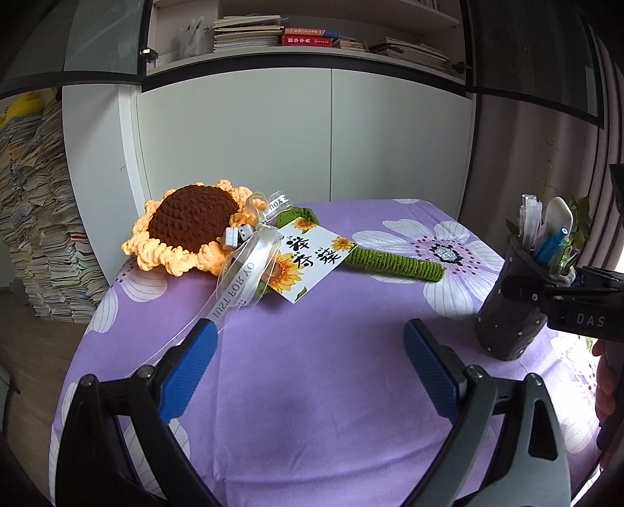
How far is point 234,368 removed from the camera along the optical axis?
16.7cm

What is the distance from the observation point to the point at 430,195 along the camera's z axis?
2.426ft

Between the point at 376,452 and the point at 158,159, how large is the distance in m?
0.704

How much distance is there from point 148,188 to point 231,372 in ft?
1.973

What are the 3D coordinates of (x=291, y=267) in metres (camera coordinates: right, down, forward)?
(-0.022, 0.012, 0.236)

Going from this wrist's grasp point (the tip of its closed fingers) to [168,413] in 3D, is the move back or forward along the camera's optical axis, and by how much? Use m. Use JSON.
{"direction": "back", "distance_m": 0.074}

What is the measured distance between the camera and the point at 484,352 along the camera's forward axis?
165 mm

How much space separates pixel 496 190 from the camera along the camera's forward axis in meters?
0.644

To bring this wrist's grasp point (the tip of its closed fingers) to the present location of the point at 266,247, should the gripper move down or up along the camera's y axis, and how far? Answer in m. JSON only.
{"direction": "up", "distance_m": 0.042}

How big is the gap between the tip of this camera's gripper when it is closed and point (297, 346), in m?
0.072

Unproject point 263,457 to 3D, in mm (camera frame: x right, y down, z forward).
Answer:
(-31, 127, 107)

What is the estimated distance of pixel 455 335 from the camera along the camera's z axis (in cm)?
18.8

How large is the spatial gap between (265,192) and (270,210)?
34.1cm

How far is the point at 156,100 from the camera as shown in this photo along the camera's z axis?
410 millimetres

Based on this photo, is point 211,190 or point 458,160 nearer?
point 211,190

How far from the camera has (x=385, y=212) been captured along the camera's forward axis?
423 millimetres

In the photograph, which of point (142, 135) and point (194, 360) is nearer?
point (194, 360)

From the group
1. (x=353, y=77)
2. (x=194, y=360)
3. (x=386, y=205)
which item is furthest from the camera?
(x=353, y=77)

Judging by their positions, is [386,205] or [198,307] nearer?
[198,307]

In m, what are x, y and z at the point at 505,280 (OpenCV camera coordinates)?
(0.152, 0.020, 0.144)

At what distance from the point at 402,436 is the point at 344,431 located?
0.132ft

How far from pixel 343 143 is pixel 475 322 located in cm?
54.8

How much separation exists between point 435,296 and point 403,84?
0.611m

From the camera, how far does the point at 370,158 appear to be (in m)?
0.631

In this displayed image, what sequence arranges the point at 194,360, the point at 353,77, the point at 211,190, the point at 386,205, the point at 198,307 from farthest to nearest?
the point at 353,77 > the point at 386,205 > the point at 211,190 > the point at 198,307 > the point at 194,360

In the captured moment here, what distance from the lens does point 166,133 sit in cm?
46.9

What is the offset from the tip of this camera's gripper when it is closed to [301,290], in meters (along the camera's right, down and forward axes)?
(-0.010, -0.002, 0.085)
